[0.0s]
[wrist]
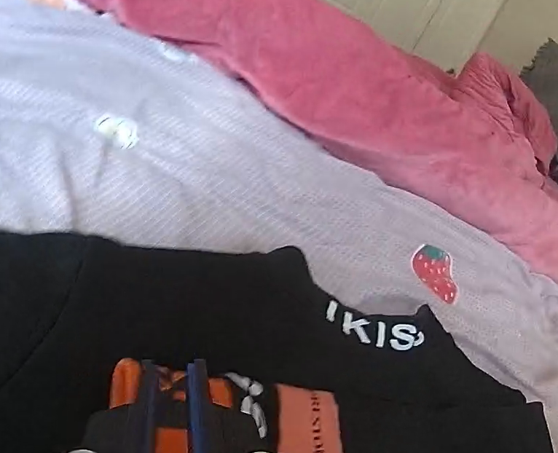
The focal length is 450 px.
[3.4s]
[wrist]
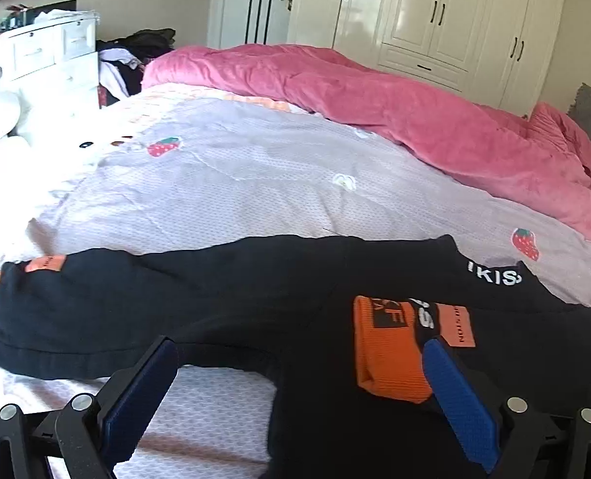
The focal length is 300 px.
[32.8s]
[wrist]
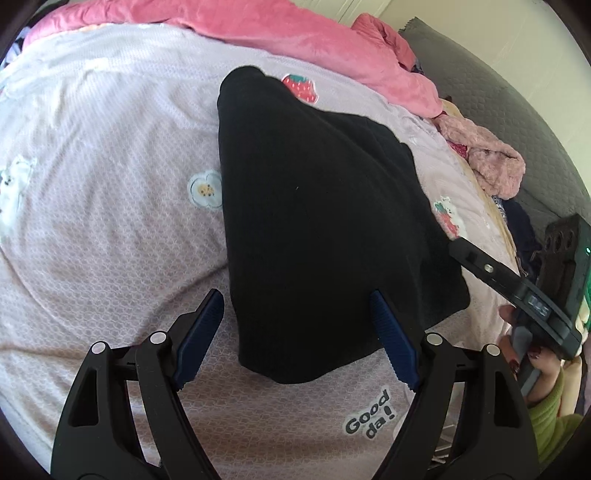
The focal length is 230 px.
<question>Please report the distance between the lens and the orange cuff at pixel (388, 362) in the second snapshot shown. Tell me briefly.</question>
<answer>198 mm or so.</answer>
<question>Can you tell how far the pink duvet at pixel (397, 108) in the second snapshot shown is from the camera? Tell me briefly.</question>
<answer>571 mm, roughly.</answer>
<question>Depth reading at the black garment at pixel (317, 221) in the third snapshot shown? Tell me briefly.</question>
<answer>Roughly 126 mm.</answer>
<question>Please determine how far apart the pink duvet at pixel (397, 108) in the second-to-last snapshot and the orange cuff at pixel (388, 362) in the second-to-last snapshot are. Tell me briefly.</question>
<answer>Close to 545 mm.</answer>
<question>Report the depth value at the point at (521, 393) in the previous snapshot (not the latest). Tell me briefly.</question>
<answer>It's 183 mm away.</answer>
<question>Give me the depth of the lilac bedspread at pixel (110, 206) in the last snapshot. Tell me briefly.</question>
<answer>That's 120 mm.</answer>
